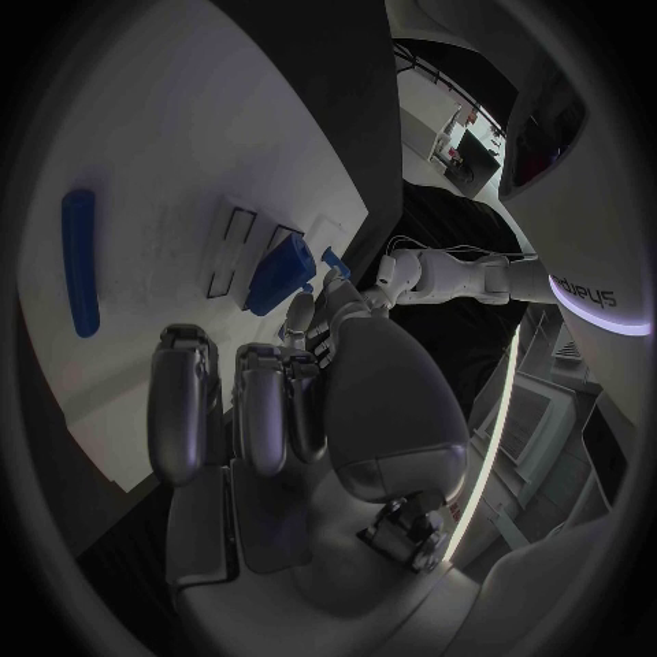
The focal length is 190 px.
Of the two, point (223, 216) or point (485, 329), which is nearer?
point (223, 216)

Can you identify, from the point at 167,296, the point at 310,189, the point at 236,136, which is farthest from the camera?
the point at 310,189

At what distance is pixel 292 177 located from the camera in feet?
0.400

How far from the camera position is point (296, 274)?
132 mm

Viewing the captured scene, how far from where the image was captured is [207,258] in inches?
4.05

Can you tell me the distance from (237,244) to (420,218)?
4.715 ft

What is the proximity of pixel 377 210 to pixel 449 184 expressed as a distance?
145.2 cm

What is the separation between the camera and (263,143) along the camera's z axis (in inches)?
3.32

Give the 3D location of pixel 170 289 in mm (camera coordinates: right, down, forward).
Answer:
(-96, -19, 91)

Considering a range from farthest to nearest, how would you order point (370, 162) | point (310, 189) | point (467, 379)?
point (467, 379), point (370, 162), point (310, 189)

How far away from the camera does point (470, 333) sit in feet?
3.548

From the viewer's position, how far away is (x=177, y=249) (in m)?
0.081

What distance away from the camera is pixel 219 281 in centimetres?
11.6

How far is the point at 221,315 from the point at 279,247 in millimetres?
77

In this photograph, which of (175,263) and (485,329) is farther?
(485,329)

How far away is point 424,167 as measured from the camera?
3.851 ft

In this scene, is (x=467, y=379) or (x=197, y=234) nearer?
(x=197, y=234)

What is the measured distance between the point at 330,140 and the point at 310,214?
62 millimetres

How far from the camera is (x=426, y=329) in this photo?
3.567 ft

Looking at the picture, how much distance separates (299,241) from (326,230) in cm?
9.5

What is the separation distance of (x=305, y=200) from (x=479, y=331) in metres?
1.504

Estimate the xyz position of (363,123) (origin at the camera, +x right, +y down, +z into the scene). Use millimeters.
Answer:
(39, -160, 137)

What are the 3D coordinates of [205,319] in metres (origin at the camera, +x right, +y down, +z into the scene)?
(-0.100, -0.005, 0.139)
